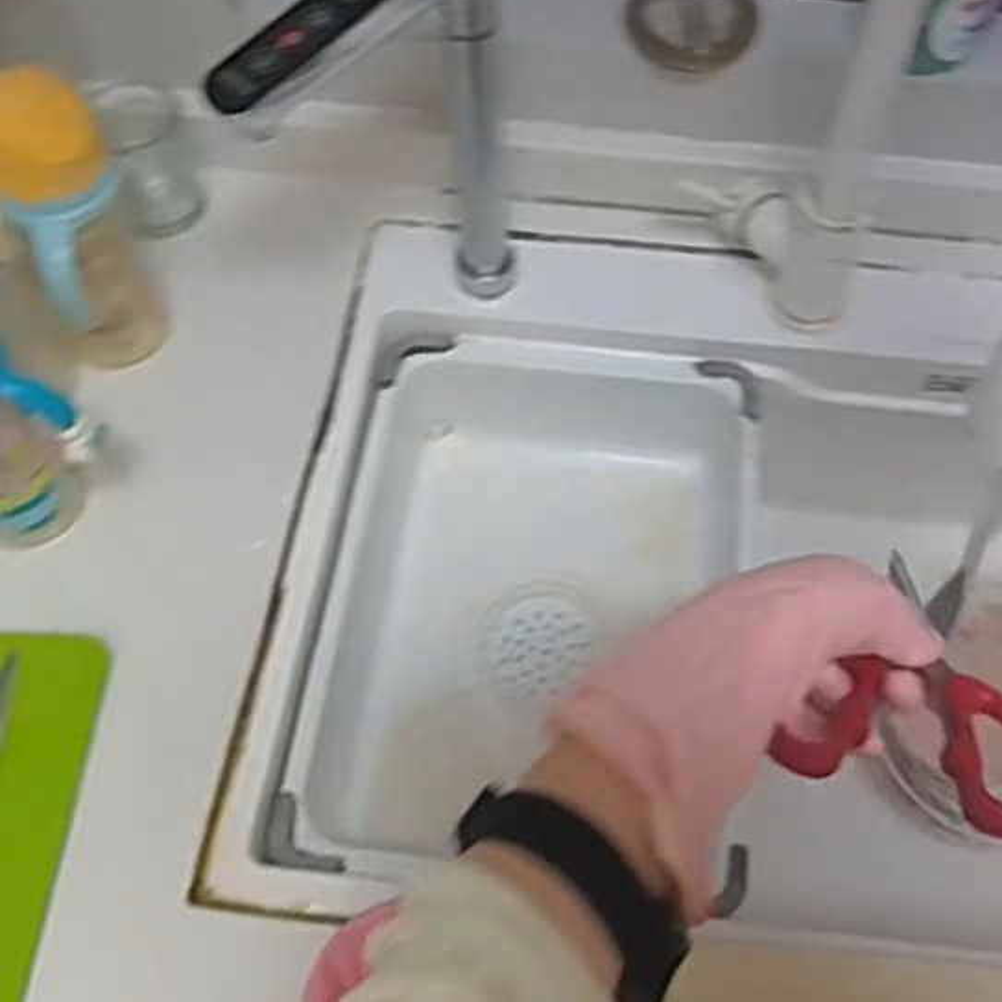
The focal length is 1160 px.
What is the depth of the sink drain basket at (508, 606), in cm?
73.7
